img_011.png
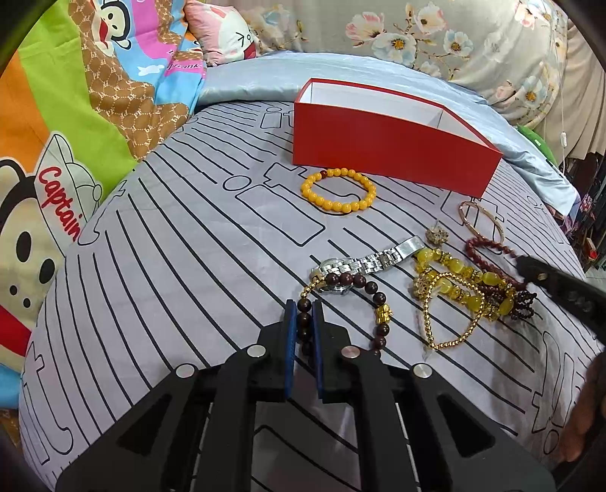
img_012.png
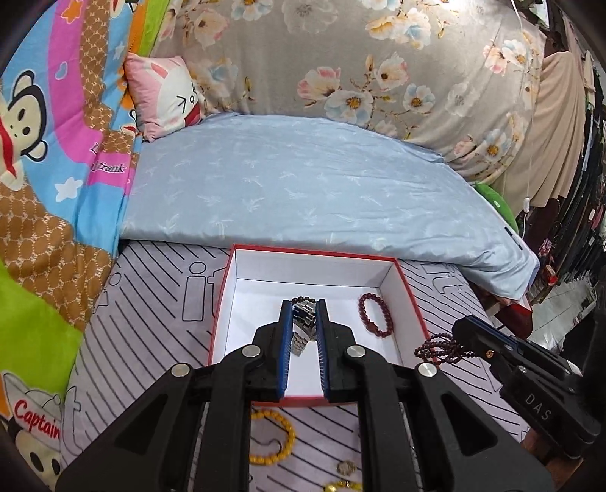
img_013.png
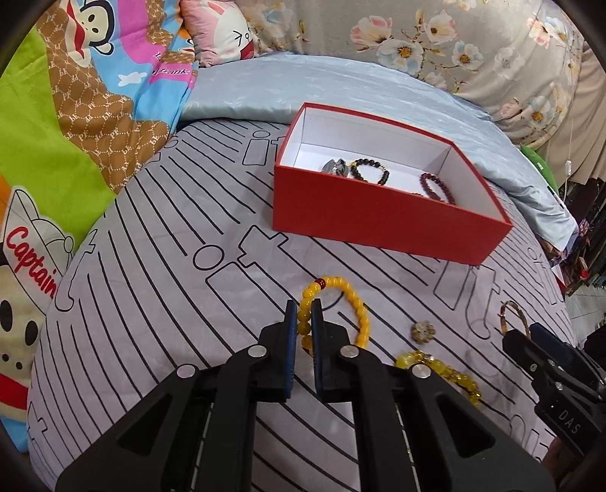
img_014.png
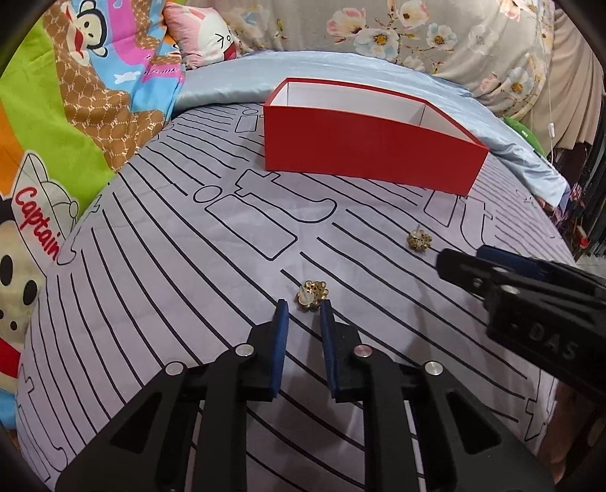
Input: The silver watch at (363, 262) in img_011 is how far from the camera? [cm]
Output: 14.9 centimetres, roughly.
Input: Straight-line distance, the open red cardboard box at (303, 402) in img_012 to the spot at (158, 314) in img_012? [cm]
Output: It comes to 20.9 centimetres.
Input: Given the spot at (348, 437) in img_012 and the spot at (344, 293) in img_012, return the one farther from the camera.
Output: The spot at (344, 293) in img_012 is farther.
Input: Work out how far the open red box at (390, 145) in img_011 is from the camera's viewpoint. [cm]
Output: I'd estimate 19.3 centimetres.
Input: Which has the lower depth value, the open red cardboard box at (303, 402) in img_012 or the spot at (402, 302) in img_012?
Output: The open red cardboard box at (303, 402) in img_012 is nearer the lens.
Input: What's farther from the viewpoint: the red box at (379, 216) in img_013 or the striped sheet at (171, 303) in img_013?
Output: The red box is deeper.
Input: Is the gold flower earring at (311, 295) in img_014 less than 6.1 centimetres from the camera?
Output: No
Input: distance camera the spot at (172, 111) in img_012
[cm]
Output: Maybe 62.7 centimetres.
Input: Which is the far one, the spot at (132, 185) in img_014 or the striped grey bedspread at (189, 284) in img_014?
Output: It would be the spot at (132, 185) in img_014.
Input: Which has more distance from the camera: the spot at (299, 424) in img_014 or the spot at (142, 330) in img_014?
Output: That would be the spot at (142, 330) in img_014.
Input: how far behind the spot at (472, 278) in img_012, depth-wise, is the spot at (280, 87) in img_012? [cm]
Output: 36.0 centimetres farther.
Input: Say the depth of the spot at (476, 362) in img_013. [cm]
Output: Estimated at 14.0 centimetres.
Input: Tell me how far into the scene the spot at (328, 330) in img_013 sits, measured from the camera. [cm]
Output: The camera is 8.9 centimetres from the spot at (328, 330) in img_013.
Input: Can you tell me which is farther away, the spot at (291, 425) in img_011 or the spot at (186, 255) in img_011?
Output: The spot at (186, 255) in img_011 is the farther one.
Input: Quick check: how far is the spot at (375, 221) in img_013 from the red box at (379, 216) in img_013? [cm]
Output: It's about 0.6 centimetres.
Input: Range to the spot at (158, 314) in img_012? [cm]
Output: About 25.2 centimetres from the camera.
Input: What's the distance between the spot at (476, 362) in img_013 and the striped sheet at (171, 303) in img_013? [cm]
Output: 25.3 centimetres
